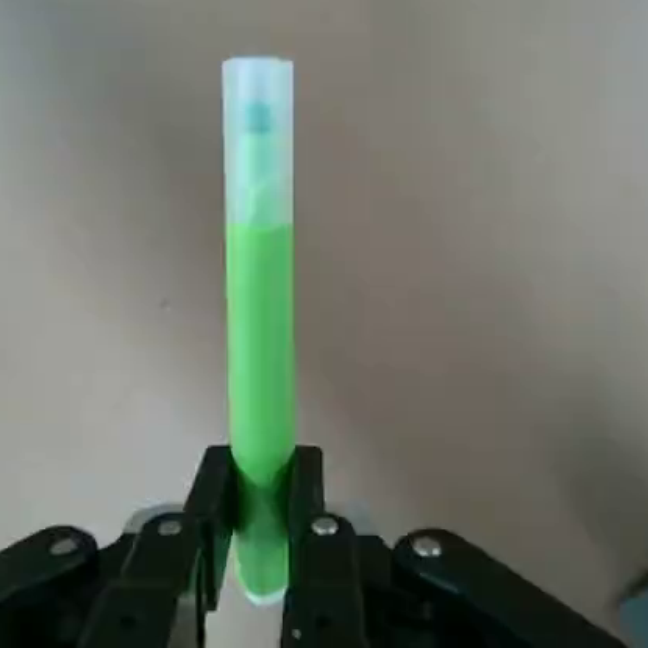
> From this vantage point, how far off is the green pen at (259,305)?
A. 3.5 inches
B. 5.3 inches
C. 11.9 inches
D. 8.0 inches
B
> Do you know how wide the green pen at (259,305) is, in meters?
0.015 meters
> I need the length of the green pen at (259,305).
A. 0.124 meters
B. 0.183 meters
A
